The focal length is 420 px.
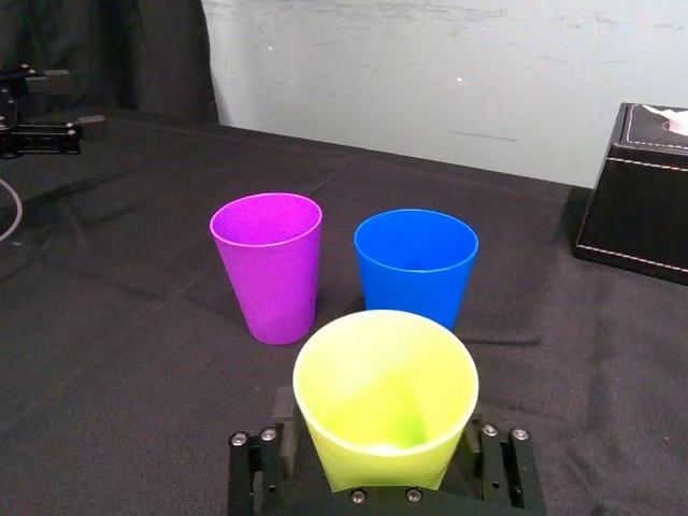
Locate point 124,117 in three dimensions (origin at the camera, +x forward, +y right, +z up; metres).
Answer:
(0.711, -0.379, 0.249)

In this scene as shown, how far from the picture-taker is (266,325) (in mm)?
260

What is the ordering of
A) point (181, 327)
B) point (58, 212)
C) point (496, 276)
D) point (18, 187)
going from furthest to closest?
point (18, 187)
point (58, 212)
point (496, 276)
point (181, 327)

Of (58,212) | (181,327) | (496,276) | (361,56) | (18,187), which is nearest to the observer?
(181,327)

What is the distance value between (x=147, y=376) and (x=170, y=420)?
0.039 metres

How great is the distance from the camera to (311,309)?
270 millimetres

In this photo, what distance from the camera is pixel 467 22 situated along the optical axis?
66.0 cm

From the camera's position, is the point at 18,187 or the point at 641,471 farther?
the point at 18,187

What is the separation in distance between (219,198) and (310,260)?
25.0cm

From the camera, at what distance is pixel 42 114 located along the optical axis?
0.736m

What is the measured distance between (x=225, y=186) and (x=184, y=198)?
4.7 cm

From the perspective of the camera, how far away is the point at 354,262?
348 mm

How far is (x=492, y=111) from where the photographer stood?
706 millimetres

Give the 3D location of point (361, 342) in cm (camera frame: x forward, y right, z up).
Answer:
(17.1, 0.5, -3.1)

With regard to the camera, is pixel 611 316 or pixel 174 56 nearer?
pixel 611 316

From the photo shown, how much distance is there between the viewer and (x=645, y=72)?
0.581 metres

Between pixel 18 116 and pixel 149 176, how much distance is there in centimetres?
18.8

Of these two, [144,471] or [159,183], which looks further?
[159,183]

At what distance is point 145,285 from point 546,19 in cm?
64.3

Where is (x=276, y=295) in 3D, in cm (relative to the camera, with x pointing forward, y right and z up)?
(24.2, -4.1, -1.7)

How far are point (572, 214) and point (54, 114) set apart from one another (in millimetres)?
833

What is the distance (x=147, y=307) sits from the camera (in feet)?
1.004

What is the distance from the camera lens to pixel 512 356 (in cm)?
26.1
